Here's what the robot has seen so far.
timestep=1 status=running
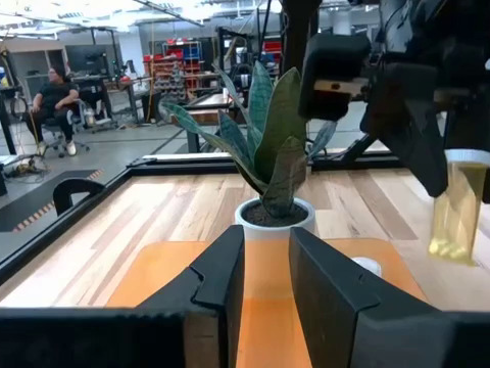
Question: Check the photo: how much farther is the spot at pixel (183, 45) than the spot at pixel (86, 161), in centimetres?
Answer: 88 centimetres.

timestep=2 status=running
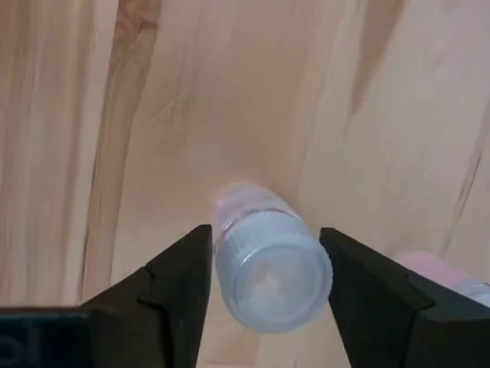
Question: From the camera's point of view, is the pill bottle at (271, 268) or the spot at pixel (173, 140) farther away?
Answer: The spot at pixel (173, 140).

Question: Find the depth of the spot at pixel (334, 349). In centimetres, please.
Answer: 20 centimetres.

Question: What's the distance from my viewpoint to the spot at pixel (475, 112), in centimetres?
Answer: 20 centimetres.

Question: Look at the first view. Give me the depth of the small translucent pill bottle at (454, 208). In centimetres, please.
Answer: 20 centimetres.

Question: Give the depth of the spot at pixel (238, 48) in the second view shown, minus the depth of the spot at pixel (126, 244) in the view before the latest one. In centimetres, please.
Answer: -37 centimetres.

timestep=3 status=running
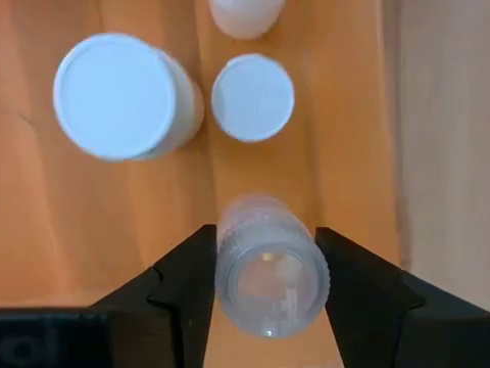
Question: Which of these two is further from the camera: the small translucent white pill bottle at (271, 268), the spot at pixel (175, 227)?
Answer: The spot at pixel (175, 227).

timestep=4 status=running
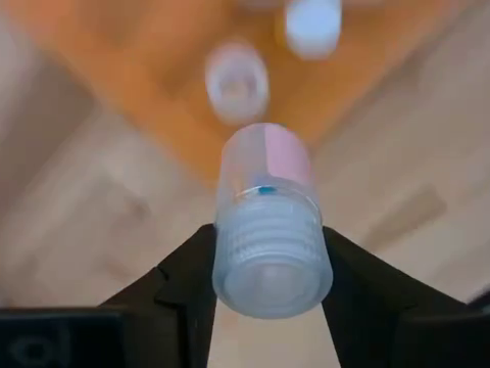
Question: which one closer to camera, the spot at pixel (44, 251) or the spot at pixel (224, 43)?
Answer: The spot at pixel (224, 43).

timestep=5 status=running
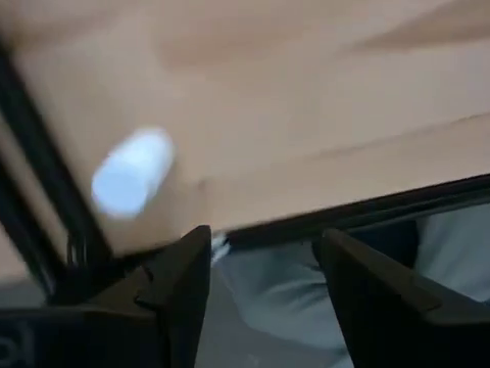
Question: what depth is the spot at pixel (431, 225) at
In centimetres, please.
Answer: 33 centimetres.

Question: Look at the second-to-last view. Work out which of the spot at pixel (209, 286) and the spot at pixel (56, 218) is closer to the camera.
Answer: The spot at pixel (209, 286).

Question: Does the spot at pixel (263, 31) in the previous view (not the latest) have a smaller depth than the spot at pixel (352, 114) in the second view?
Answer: Nope.

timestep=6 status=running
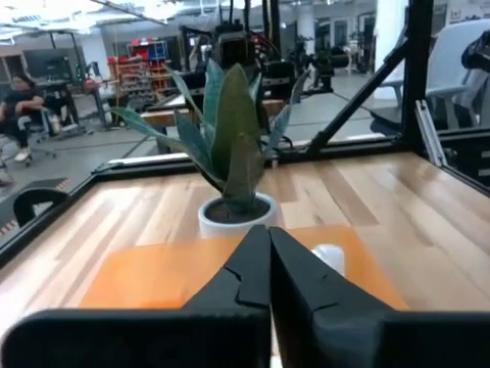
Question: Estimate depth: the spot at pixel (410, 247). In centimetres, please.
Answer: 44 centimetres.

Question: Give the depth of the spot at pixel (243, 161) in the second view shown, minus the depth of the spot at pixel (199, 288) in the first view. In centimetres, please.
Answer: 10 centimetres.

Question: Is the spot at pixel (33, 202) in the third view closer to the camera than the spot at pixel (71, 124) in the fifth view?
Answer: Yep.

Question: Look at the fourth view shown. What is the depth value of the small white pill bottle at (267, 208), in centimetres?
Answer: 9 centimetres.

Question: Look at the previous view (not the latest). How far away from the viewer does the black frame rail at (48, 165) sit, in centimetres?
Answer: 28 centimetres.

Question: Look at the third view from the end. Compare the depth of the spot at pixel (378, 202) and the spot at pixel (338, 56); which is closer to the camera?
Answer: The spot at pixel (338, 56).

